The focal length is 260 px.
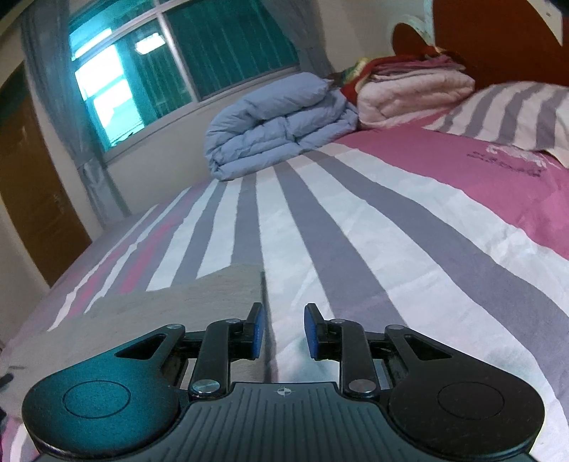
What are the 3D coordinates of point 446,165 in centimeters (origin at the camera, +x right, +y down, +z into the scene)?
(26.3, -13.1, 36.8)

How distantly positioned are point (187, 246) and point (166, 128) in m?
1.406

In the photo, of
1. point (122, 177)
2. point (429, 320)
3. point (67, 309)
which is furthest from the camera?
point (122, 177)

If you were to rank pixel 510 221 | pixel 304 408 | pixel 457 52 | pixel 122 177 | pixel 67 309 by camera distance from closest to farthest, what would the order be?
1. pixel 304 408
2. pixel 510 221
3. pixel 67 309
4. pixel 457 52
5. pixel 122 177

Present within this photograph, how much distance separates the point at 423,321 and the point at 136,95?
1974 millimetres

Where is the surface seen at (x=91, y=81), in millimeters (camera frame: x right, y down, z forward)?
(-1407, -1169, 1241)

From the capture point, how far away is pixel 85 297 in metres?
0.482

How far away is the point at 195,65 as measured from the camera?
1.386 metres

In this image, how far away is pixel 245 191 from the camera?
0.628m

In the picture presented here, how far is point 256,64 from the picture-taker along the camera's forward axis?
1.452 metres

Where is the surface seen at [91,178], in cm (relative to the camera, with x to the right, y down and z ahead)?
(-126.6, -42.4, 133.6)

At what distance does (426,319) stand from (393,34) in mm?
1462

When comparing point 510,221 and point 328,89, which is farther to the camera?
point 328,89

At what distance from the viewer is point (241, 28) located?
132.0cm

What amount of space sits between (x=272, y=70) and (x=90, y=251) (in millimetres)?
1507

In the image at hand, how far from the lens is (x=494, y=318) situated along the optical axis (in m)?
0.131

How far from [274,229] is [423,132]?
50.0 cm

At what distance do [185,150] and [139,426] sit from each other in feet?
5.773

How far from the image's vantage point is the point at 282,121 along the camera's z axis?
0.809 metres

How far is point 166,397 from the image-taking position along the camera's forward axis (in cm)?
4.8

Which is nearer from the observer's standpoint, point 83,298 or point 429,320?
point 429,320

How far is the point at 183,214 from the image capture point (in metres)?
0.690
